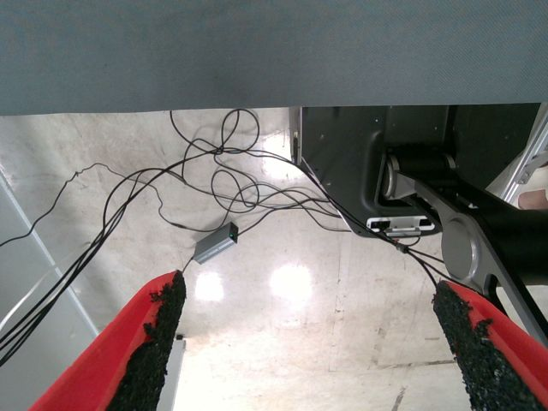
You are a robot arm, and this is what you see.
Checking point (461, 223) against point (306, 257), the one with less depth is point (461, 223).
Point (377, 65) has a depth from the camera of 0.200 m.
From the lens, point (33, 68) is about 0.191 m away.
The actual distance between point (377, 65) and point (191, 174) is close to 1.136 m.
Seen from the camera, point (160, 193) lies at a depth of 1.316 m.
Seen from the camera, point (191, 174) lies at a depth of 1.264 m.
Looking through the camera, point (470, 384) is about 0.080 m away.
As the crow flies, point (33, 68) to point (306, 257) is 1.437 m.
